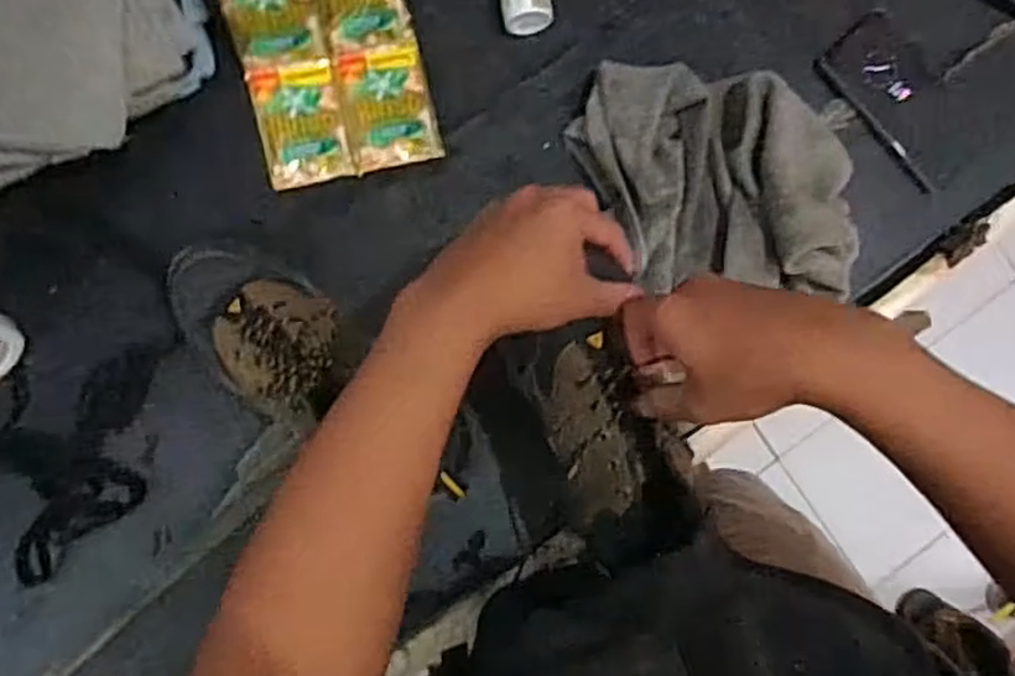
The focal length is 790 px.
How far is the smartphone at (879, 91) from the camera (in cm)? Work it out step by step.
Edges: (830, 44), (946, 175)
True size across the line of sight ≈ 15.8 cm
Apparent size = sqrt((946 - 830)^2 + (175 - 44)^2) = 175 px
Distance = focal length * true size / apparent size = 790 * 15.8 / 175 = 71.3 cm
